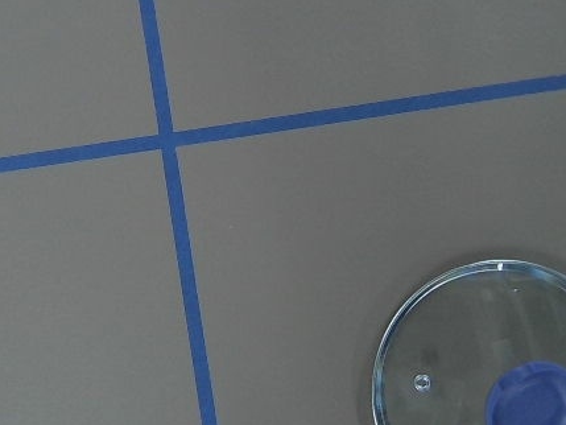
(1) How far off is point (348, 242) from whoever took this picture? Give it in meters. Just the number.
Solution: 0.420
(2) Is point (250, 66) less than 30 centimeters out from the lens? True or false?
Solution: false
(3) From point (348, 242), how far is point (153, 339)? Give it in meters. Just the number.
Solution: 0.147
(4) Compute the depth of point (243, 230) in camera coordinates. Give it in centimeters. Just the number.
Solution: 41.4
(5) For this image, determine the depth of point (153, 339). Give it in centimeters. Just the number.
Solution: 40.7
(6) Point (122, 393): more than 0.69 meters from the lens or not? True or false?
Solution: false
